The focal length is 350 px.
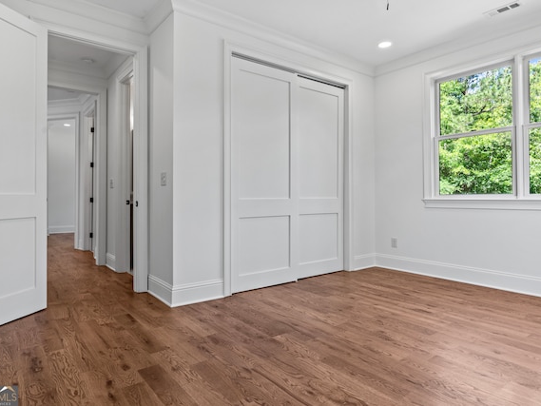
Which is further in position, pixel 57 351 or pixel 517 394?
pixel 57 351

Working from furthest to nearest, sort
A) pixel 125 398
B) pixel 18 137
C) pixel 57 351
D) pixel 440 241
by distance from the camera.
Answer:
pixel 440 241 > pixel 18 137 > pixel 57 351 > pixel 125 398

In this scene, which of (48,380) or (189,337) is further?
(189,337)

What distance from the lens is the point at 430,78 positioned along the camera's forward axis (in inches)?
168

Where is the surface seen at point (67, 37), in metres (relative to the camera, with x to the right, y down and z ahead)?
(-1.79, -1.46, 3.00)

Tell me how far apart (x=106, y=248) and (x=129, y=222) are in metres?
0.74

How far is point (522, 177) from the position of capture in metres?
3.53

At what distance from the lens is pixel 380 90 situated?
4.80m

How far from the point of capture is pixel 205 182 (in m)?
3.18

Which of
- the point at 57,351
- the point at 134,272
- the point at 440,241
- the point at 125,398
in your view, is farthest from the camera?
the point at 440,241

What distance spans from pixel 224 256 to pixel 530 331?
2.43 metres

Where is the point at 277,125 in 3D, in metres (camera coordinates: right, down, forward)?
(0.07, -0.85, 3.77)

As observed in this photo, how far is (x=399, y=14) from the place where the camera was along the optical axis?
340cm

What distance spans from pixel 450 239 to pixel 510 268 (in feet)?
2.11

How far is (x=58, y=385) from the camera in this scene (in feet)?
5.50

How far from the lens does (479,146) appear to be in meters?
3.89

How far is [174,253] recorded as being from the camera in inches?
118

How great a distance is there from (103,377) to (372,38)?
404cm

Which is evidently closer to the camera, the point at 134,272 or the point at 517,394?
the point at 517,394

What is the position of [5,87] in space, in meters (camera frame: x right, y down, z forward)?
(-1.97, -0.85, 2.51)

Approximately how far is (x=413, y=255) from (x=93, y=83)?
188 inches

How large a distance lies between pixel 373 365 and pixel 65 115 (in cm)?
656

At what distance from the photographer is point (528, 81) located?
11.7 ft
